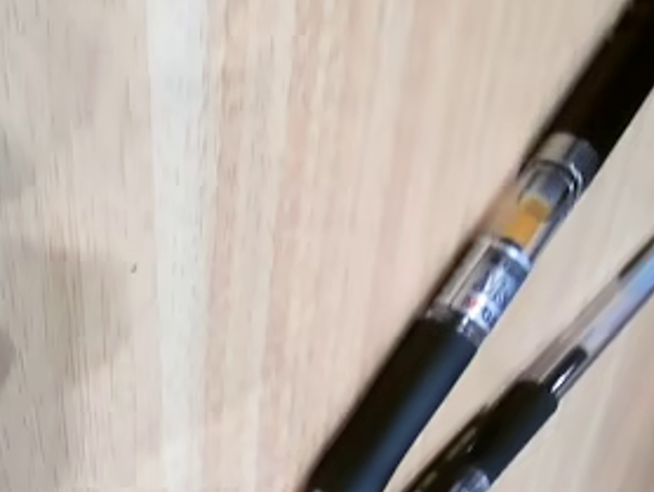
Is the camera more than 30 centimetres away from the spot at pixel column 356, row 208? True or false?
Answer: false
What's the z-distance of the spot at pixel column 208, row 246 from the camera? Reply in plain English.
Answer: I'd estimate 15.5 centimetres.
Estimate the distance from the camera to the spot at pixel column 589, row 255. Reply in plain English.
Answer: Close to 28.3 centimetres.
